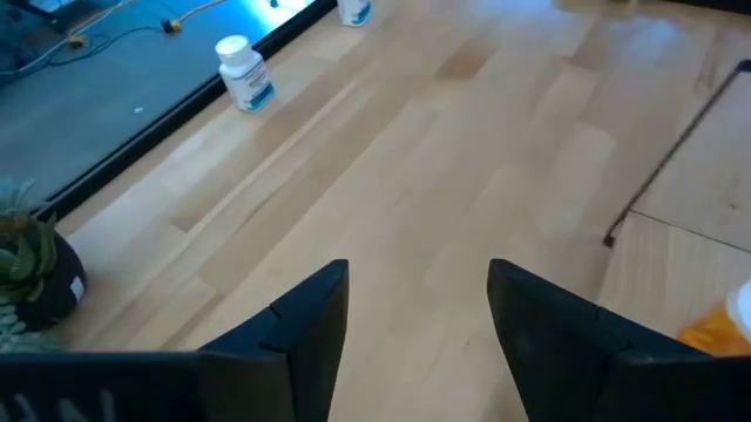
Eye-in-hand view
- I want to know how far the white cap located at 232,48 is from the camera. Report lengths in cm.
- 44.6 cm
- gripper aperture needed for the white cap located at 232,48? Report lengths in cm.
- 3.9 cm
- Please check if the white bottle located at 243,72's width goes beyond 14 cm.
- No
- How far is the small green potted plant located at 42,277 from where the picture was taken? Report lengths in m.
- 0.311 m
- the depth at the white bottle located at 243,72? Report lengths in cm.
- 45.9 cm
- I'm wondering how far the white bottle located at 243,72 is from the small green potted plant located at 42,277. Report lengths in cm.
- 29.3 cm
